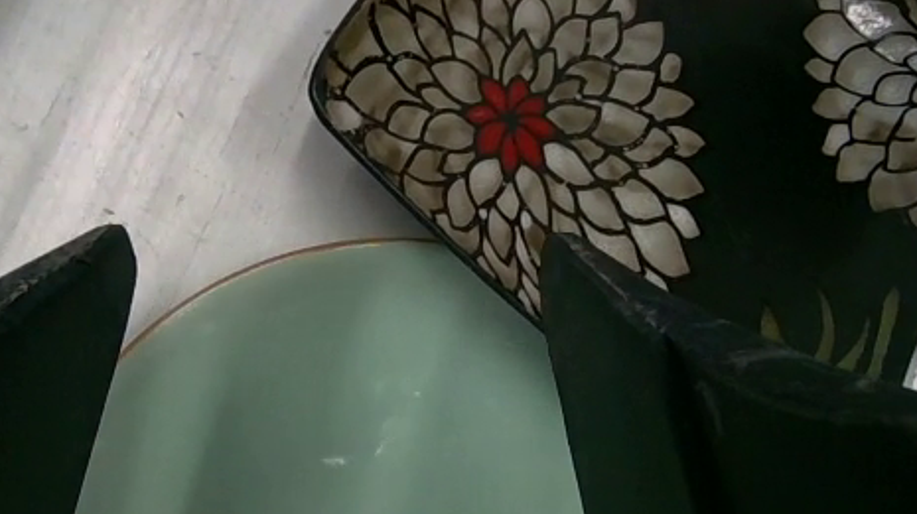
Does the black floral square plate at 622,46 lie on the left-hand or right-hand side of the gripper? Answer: Right, judging by the image.
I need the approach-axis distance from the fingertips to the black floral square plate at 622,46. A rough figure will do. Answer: Approx. 11 cm.
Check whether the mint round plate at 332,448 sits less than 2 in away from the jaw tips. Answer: No
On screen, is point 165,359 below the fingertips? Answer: Yes.
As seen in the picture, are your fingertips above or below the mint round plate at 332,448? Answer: In the picture, the fingertips are above the mint round plate at 332,448.
